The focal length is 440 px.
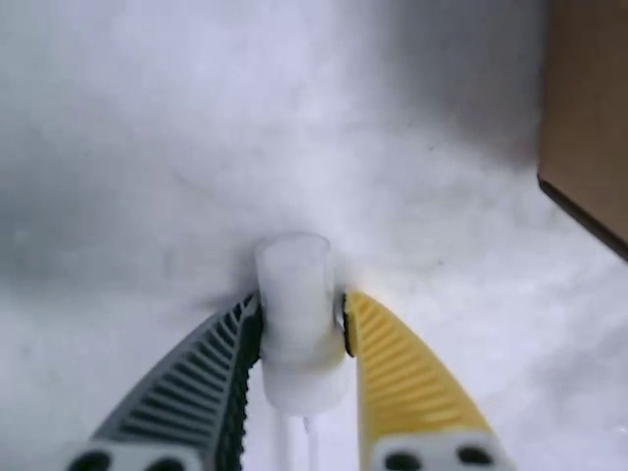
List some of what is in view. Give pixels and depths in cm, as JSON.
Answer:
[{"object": "box", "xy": [588, 129], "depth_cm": 8.9}]

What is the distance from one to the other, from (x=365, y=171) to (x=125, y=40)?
62 millimetres

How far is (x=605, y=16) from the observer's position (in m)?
0.078

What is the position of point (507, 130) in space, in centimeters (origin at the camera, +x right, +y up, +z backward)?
(4.7, 2.6, -10.8)

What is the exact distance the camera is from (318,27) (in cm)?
9.7

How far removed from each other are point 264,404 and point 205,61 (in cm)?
10.6

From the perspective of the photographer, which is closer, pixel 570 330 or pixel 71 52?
pixel 71 52

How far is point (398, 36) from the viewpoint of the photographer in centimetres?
9.8

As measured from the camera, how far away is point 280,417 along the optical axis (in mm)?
149

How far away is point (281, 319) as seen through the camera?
0.115 m

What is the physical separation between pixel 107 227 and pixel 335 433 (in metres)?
0.101

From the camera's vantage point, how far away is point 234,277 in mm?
123

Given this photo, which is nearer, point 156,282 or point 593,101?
point 593,101

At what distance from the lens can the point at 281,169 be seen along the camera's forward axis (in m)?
0.110

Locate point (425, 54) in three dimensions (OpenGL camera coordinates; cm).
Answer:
(2.5, 4.1, -10.0)

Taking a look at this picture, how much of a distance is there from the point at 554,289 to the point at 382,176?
6.3cm

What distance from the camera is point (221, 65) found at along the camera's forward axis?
99mm
